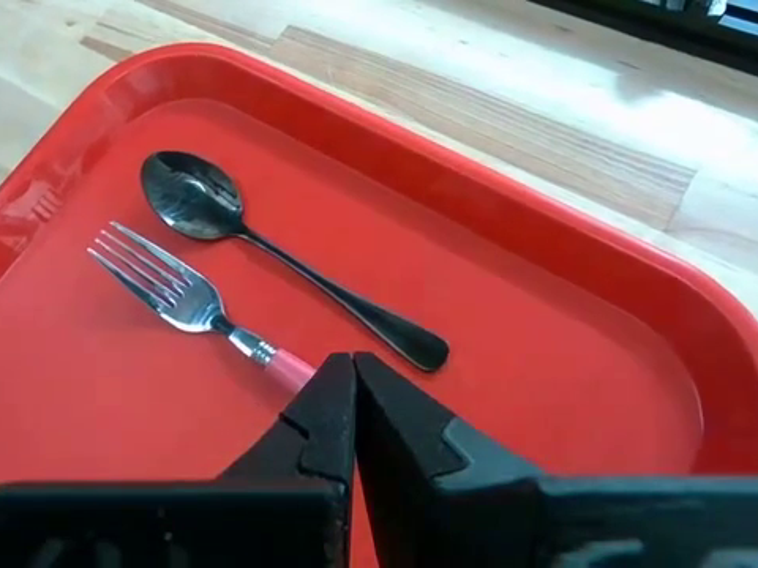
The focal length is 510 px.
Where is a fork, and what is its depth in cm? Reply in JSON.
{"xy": [160, 278], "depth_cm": 25.3}
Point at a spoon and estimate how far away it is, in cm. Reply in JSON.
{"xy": [191, 191], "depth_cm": 24.3}
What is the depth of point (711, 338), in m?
0.20
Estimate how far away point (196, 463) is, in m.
0.23
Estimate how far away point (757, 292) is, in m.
0.22
